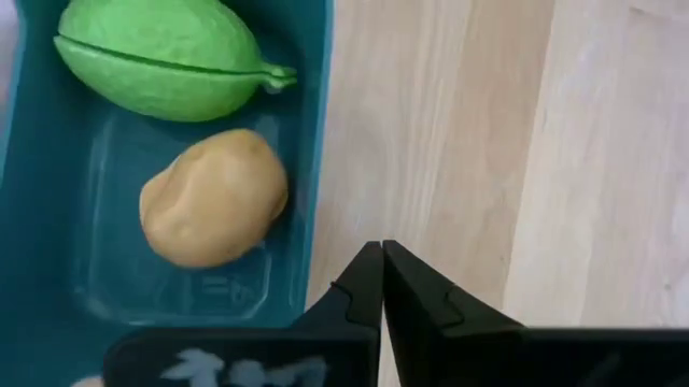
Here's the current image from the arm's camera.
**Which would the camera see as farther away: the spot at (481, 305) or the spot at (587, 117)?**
spot at (587, 117)

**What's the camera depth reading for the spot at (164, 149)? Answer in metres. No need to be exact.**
0.15

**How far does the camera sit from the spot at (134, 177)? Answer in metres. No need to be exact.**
0.15

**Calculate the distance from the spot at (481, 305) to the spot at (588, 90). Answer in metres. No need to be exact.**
0.18

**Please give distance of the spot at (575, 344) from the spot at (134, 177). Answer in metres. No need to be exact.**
0.16

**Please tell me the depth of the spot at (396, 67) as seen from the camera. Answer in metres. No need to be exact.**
0.17

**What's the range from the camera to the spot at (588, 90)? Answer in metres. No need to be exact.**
0.19

